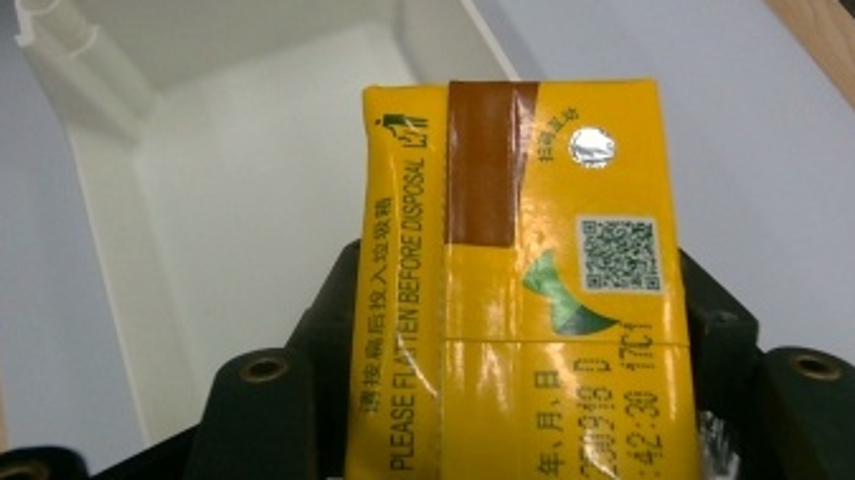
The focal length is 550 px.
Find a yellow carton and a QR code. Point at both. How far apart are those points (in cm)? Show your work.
Yellow carton: pixel (523, 443), depth ≈ 6.9 cm
QR code: pixel (617, 240), depth ≈ 7.7 cm
Difference in the image plane ≈ 2.9 cm
Depth difference = 7.7 - 6.9 = 0.8 cm
Straight-line distance = √(difference in the image plane² + depth difference²) = √(2.9² + 0.8²) = 3.0 cm
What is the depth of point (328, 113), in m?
0.32
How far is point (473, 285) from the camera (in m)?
0.07
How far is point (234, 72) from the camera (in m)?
0.33
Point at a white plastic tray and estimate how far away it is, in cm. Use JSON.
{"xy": [206, 57], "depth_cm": 31.9}
